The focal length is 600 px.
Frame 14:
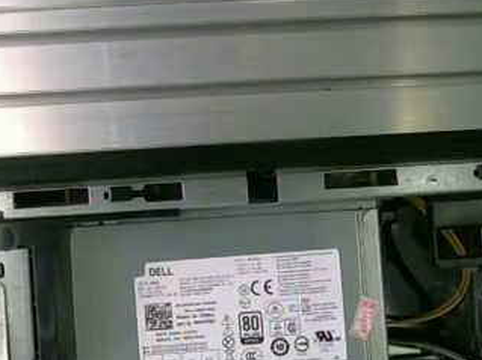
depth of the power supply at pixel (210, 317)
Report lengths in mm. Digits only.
219
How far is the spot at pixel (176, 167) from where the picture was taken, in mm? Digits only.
214
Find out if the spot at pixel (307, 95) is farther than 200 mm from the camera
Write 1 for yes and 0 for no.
1
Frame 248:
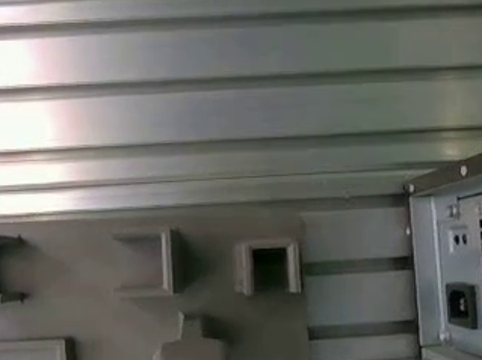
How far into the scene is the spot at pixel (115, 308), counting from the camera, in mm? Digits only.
353
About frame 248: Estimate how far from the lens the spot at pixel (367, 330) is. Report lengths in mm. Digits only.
370
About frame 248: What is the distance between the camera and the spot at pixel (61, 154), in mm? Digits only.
370
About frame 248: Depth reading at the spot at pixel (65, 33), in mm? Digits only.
381
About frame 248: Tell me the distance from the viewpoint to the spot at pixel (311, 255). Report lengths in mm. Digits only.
372
